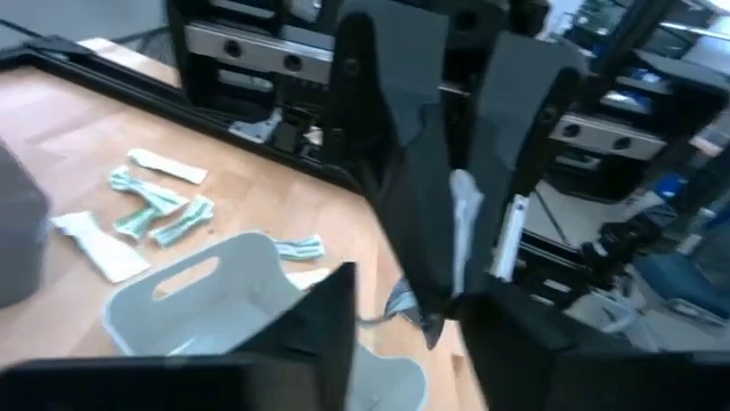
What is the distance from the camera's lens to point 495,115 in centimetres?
10.2

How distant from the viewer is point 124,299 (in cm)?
23.4

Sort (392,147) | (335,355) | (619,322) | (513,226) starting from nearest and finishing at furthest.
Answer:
1. (335,355)
2. (392,147)
3. (513,226)
4. (619,322)

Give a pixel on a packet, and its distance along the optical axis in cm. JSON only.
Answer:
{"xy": [464, 217], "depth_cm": 8.4}

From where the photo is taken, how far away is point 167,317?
28.6 centimetres

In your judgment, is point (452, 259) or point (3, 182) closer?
point (452, 259)

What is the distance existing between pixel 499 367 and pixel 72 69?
66.3 cm

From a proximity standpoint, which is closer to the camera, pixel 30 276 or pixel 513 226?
pixel 30 276

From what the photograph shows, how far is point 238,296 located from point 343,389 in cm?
28.8

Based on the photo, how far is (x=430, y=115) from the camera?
9.7 centimetres

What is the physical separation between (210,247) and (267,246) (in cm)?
4.9

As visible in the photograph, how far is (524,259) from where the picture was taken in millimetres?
643

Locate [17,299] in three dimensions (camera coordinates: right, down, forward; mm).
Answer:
(-261, 67, 272)

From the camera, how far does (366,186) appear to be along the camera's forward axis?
0.12 m

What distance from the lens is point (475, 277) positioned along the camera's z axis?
80mm

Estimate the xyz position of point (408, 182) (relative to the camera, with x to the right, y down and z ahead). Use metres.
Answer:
(0.010, -0.006, 0.087)

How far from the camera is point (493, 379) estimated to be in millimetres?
79

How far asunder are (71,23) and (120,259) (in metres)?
2.91
